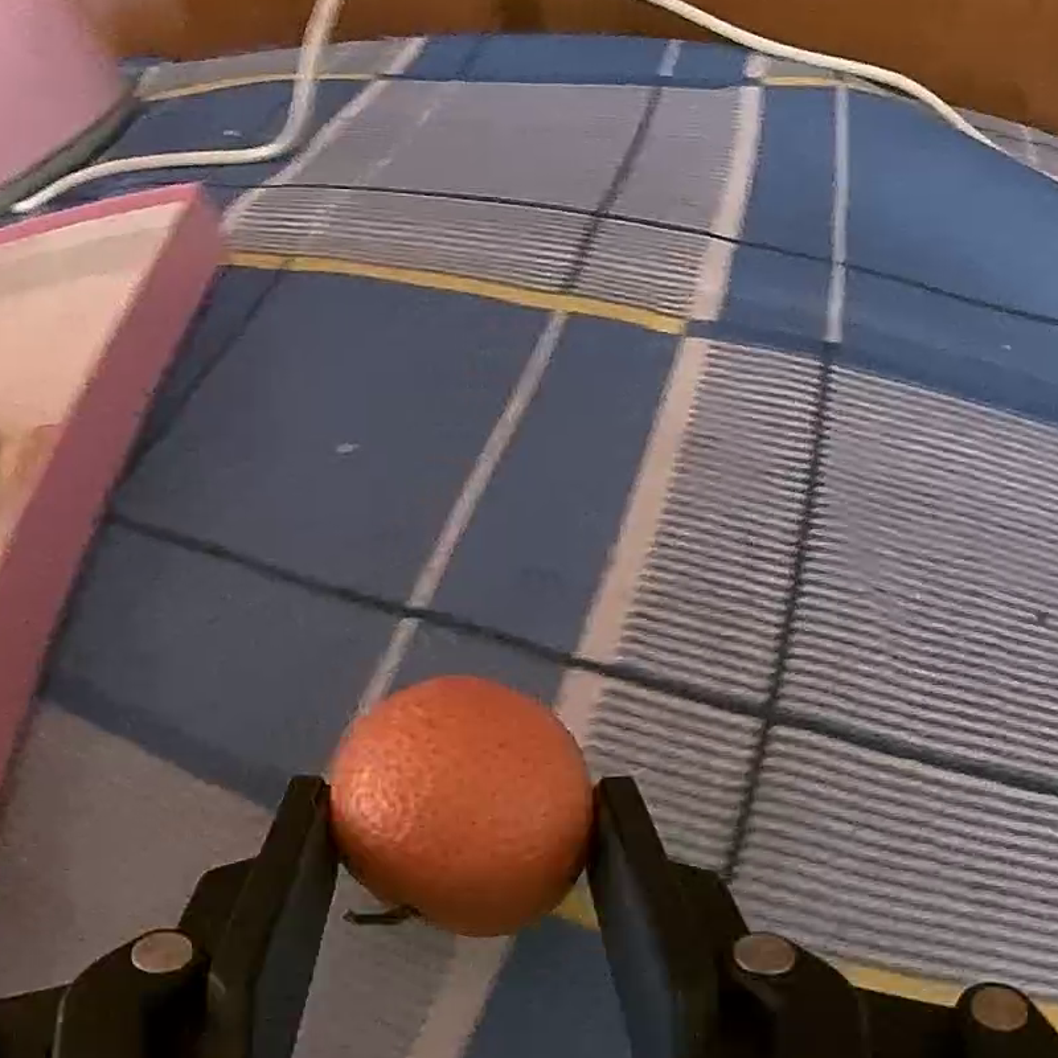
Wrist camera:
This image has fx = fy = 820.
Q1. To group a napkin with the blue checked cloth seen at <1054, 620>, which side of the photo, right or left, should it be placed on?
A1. Right.

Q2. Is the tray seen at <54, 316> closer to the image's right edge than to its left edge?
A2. No.

